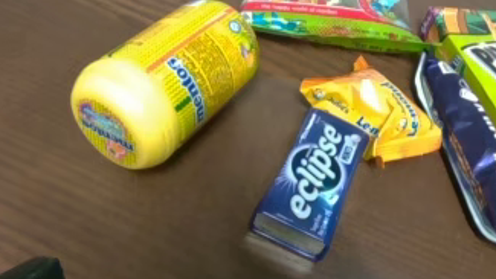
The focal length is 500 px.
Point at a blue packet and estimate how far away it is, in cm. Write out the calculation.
Location: (302, 203)
Endpoints: (282, 168), (344, 199)
Size in pixels = √((344 − 282)² + (199 − 168)²) = 69 px
Physical size ≈ 3.4 cm
Depth = focal length × physical size / size in pixels = 500 × 3.4 / 69 = 24.6 cm
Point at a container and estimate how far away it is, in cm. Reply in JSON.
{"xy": [150, 92], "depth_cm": 22.1}
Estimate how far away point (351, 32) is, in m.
0.344
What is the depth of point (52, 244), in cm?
21.9
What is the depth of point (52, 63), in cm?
28.7
